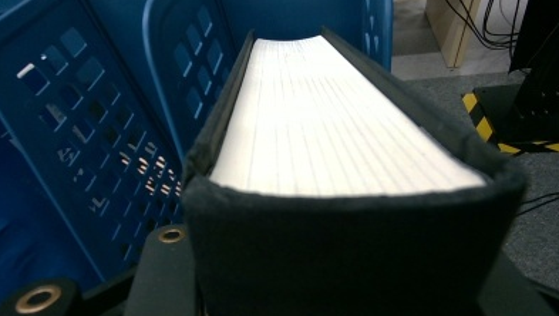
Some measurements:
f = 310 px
camera range to point 475,70 ... 54.9 in
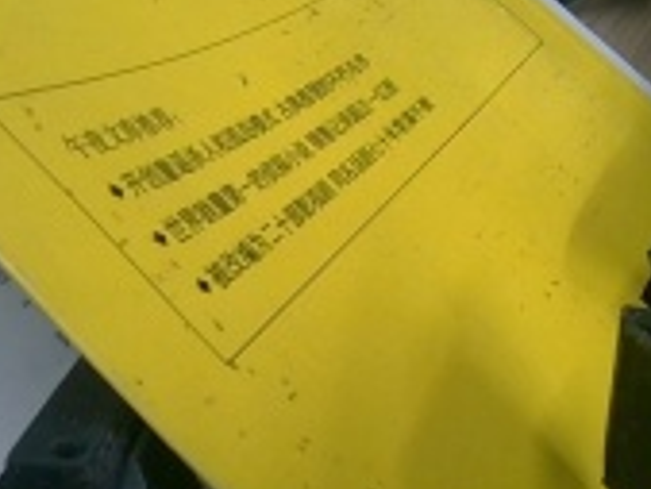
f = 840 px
camera range to point 1,90 ... 3.7 in
